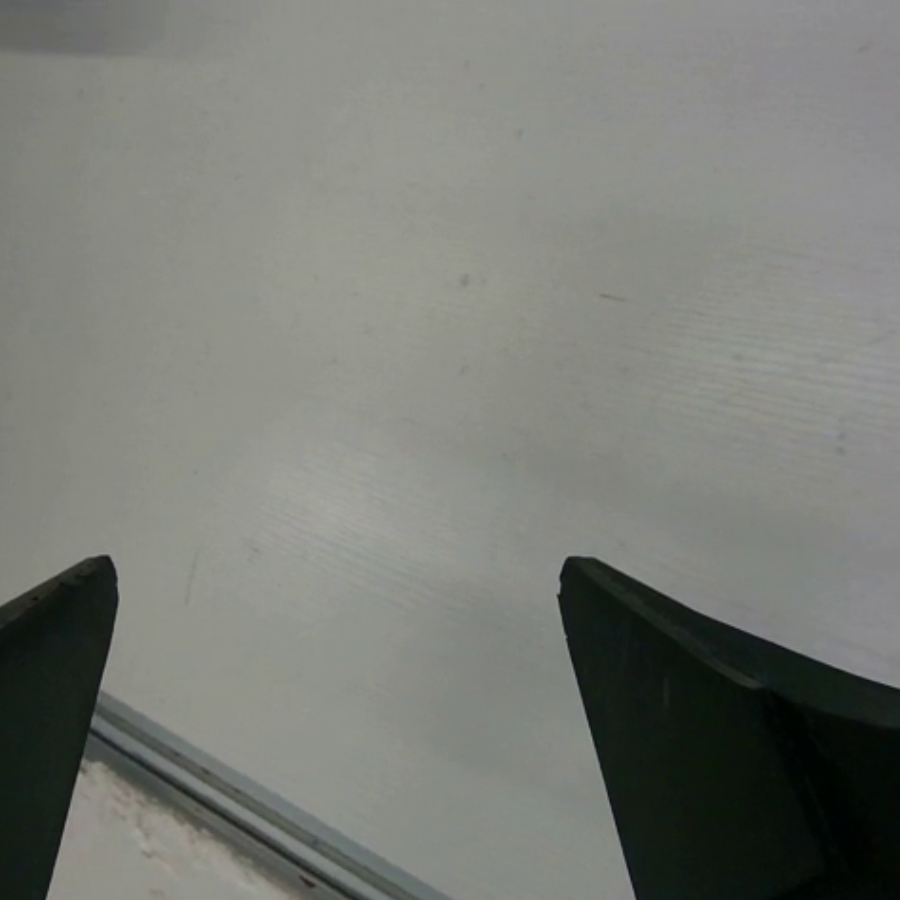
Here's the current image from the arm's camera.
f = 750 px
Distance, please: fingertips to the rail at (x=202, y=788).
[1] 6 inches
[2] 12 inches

2

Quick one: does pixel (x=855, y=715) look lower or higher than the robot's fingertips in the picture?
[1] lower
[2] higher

1

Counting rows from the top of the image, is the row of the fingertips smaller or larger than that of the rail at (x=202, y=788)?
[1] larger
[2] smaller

2

